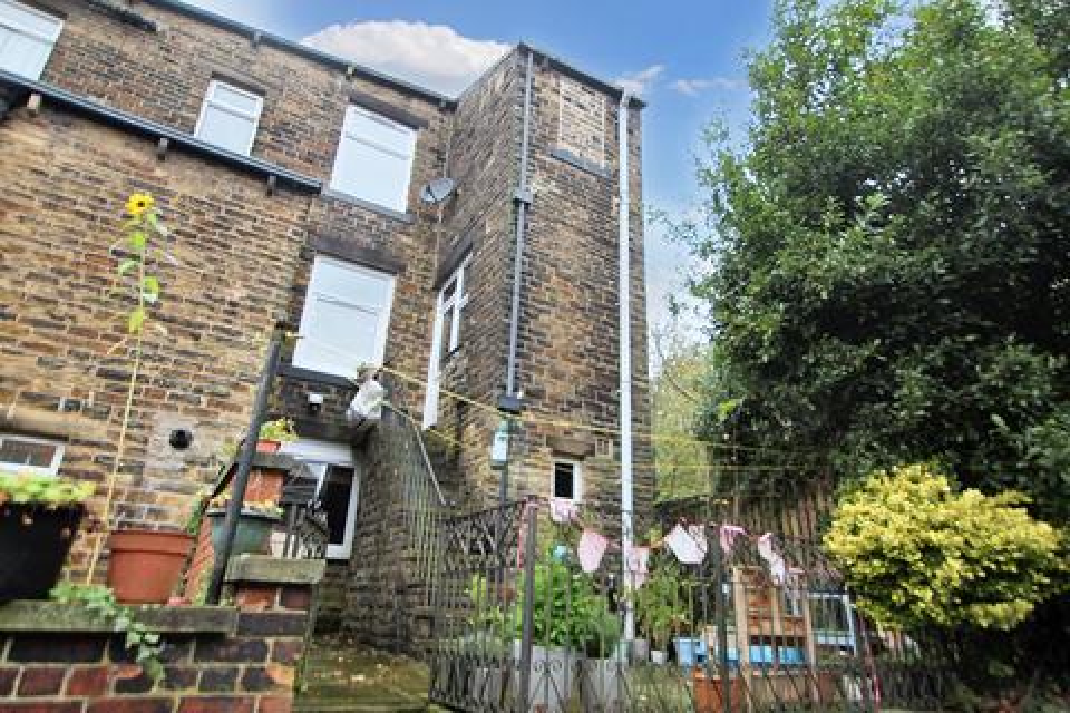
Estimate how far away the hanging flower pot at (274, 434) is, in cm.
335.0
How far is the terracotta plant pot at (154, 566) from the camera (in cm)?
212.7
